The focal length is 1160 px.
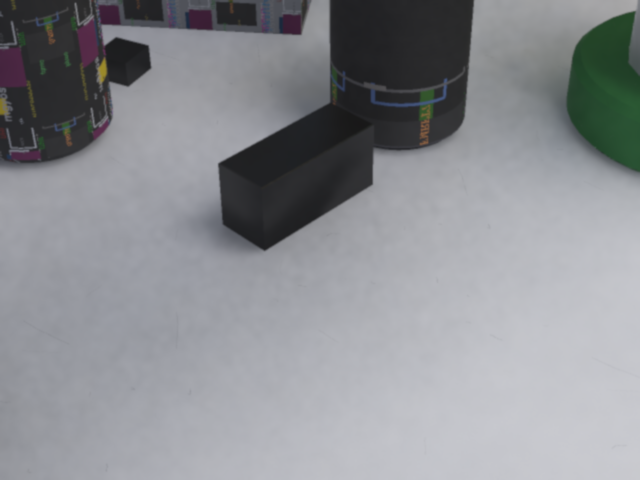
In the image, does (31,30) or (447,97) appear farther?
(447,97)

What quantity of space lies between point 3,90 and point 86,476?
0.727 ft

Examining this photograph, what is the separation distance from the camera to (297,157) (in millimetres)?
542

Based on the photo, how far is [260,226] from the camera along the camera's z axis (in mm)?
538

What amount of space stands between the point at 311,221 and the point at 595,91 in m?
0.164

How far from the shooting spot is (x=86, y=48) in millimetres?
583

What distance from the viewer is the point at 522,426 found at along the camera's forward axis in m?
0.458

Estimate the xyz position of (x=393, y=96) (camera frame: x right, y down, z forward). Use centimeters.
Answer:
(3.7, -7.3, 58.8)

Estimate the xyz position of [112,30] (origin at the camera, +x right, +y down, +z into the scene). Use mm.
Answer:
(-129, -131, 721)

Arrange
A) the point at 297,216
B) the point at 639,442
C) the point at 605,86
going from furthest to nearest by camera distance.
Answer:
the point at 605,86 → the point at 297,216 → the point at 639,442

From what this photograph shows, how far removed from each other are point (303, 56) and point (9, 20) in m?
0.199

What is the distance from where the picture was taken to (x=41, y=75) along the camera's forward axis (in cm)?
57.1

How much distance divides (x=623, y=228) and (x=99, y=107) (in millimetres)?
275

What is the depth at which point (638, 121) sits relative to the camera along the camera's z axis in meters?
0.575

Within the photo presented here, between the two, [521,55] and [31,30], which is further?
[521,55]

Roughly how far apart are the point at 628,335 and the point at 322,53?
0.926 feet

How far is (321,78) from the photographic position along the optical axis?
2.206ft

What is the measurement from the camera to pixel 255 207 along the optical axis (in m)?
0.534

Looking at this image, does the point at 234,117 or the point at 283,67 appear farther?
the point at 283,67

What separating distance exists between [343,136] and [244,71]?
144 millimetres

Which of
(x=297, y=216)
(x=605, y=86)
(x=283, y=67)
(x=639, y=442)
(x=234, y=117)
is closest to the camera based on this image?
(x=639, y=442)

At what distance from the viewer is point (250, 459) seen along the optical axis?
1.462 feet

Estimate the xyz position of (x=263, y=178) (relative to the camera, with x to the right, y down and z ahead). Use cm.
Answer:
(-2.6, -2.8, 52.9)
